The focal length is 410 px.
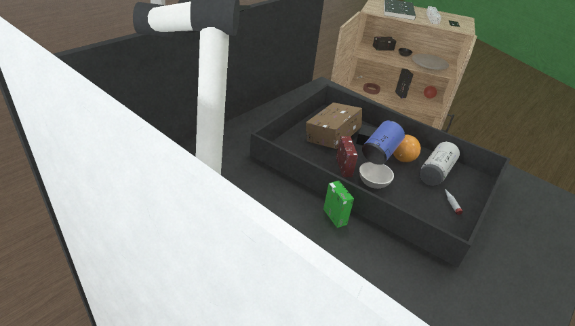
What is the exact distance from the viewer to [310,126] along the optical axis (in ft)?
3.88

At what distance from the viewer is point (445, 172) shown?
1.08 metres

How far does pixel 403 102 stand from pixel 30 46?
7.450ft

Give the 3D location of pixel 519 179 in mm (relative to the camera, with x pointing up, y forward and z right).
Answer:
(-48, 1177, 672)

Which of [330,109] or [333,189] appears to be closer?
[333,189]

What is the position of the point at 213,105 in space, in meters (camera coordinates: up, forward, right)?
(0.100, 0.708, -0.130)

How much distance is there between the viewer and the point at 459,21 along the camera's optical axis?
2.29 meters

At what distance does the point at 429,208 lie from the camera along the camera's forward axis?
3.416 feet

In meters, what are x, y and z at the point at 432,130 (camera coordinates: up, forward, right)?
(0.098, 1.211, 0.434)

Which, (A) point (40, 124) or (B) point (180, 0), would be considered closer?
(A) point (40, 124)

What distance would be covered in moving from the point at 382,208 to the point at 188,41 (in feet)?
2.16

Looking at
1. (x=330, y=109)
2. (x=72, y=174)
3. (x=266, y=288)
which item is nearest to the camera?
(x=266, y=288)

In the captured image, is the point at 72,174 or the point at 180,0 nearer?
the point at 72,174

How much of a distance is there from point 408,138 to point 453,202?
0.21m

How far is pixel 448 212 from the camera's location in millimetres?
1034

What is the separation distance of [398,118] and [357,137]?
0.15 meters

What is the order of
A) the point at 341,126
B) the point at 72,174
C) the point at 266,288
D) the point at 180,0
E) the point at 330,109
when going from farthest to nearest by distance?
the point at 330,109 > the point at 341,126 > the point at 180,0 > the point at 72,174 > the point at 266,288

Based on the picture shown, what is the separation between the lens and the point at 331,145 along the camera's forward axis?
1.17m

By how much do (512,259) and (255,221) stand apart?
31.70 inches

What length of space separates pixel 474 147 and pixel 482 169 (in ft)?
0.24

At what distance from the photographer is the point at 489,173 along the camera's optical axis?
1.17m

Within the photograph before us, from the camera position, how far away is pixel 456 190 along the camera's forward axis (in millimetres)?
1107

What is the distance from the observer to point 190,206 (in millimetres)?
447
